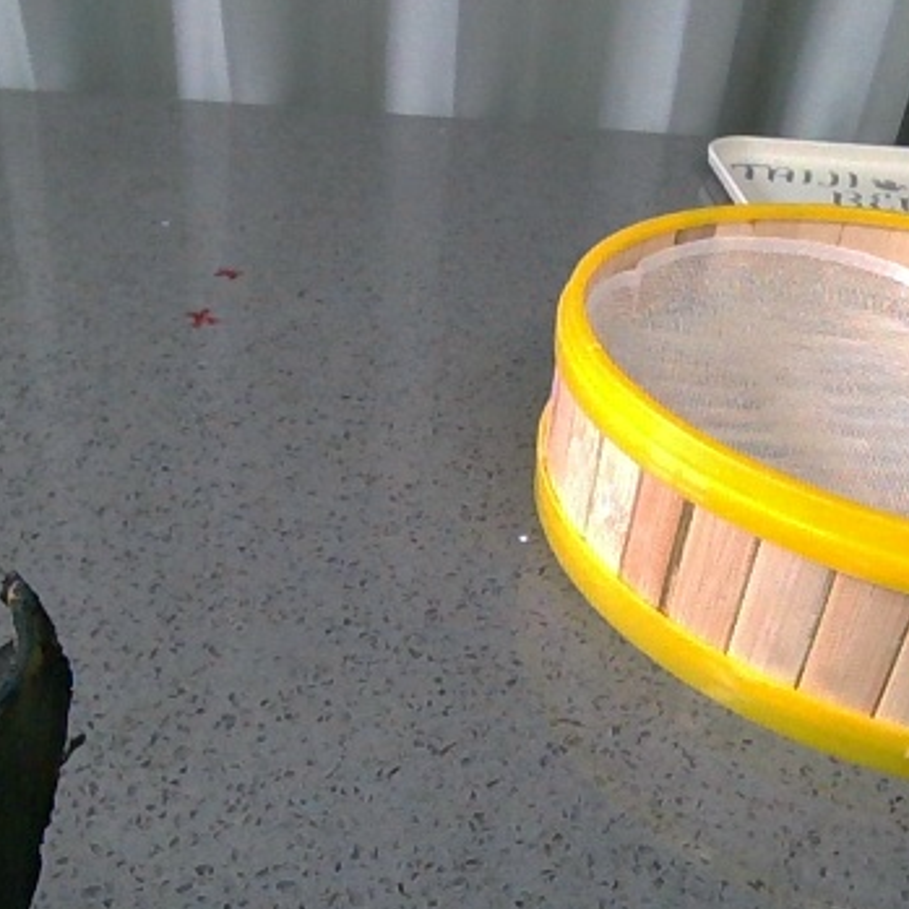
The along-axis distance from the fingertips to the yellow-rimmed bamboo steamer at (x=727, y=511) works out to 5 in.
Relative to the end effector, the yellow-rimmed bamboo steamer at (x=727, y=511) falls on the right.
